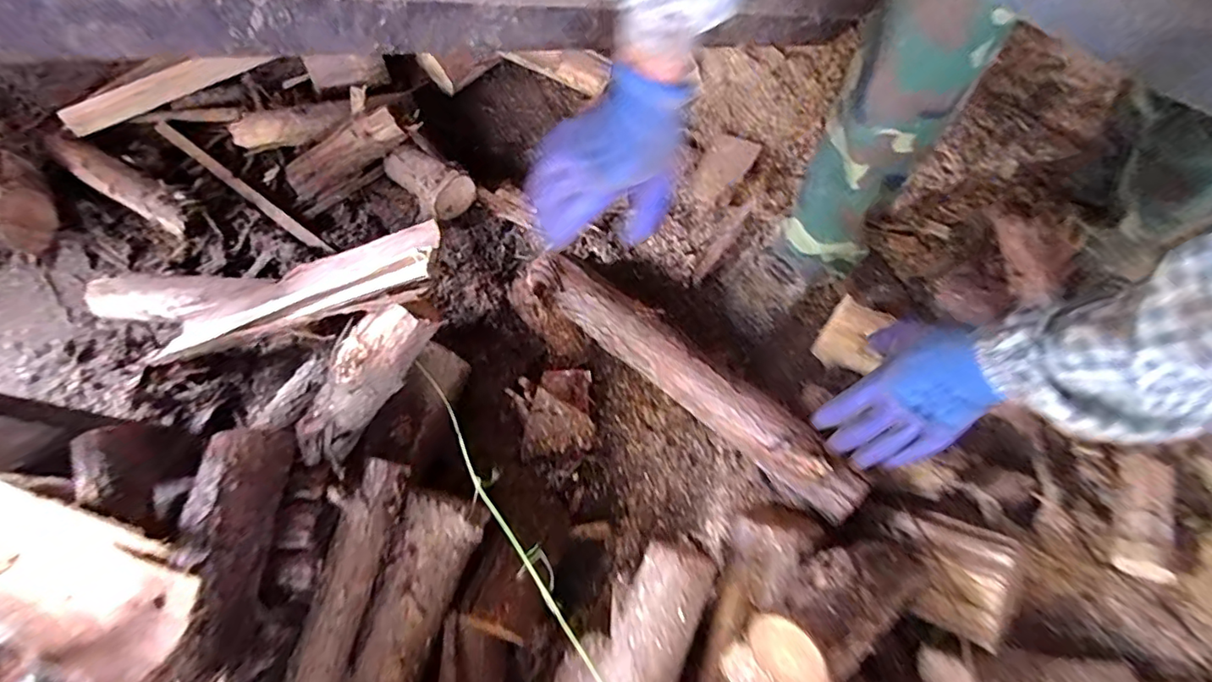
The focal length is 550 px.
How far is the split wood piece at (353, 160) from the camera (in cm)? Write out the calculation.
Opposite edges: (292, 189), (396, 120)
Physical span: about 20.5 cm
Span in pixels = sqrt((396 - 292)^2 + (189 - 120)^2) = 125 px
Distance = focal length * physical span / span in pixels = 550 * 20.5 / 125 = 90.2 cm
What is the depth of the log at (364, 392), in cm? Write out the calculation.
Opposite edges: (405, 306), (309, 465)
Physical span: about 21.2 cm
Span in pixels = sqrt((405 - 309)^2 + (465 - 306)^2) = 186 px
Distance = focal length * physical span / span in pixels = 550 * 21.2 / 186 = 62.7 cm
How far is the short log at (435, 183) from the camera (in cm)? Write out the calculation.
Opposite edges: (403, 145), (458, 216)
Physical span: about 14.9 cm
Span in pixels = sqrt((458 - 403)^2 + (216 - 145)^2) = 90 px
Distance = focal length * physical span / span in pixels = 550 * 14.9 / 90 = 91.1 cm
